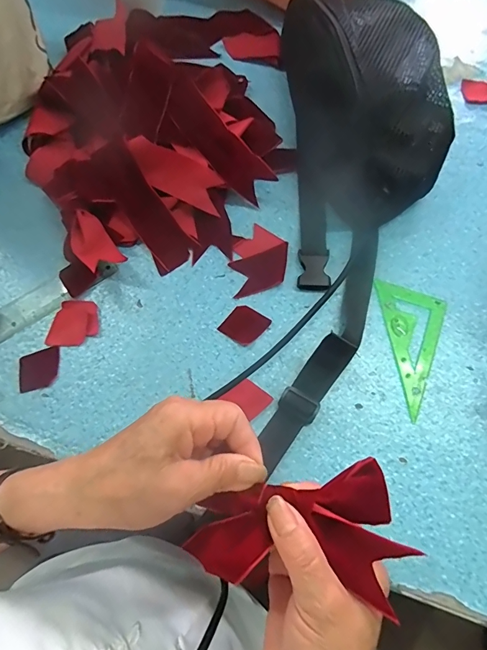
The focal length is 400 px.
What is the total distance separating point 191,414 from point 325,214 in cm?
24.7

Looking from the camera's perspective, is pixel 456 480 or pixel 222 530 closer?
pixel 222 530

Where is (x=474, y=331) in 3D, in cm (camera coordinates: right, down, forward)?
(20.2, 0.6, 34.9)

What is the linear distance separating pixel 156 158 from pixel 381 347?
0.852ft

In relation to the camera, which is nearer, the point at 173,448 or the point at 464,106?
the point at 173,448

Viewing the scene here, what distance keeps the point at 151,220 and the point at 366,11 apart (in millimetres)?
310

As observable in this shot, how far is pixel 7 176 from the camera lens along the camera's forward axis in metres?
0.421

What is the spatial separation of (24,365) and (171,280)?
14.7cm

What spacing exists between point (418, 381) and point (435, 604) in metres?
0.159

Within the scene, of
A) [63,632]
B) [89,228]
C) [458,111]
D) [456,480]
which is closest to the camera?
[63,632]

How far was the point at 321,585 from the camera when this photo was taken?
8.21 inches

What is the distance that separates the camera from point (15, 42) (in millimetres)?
382

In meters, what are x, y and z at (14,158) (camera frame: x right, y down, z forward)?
(-0.243, -0.176, 0.423)

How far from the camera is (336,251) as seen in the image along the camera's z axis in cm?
37.7

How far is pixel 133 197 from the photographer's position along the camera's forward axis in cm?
36.7

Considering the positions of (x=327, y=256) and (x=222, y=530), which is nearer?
(x=222, y=530)

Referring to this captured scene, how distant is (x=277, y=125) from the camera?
43.2 centimetres

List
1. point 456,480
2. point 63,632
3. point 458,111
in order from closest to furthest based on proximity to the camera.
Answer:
1. point 63,632
2. point 456,480
3. point 458,111

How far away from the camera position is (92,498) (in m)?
0.211

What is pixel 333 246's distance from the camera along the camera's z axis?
379 mm

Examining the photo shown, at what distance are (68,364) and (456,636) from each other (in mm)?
973

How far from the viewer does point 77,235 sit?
14.11 inches

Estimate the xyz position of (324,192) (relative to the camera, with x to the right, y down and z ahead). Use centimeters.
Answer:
(7.8, -12.7, 38.5)
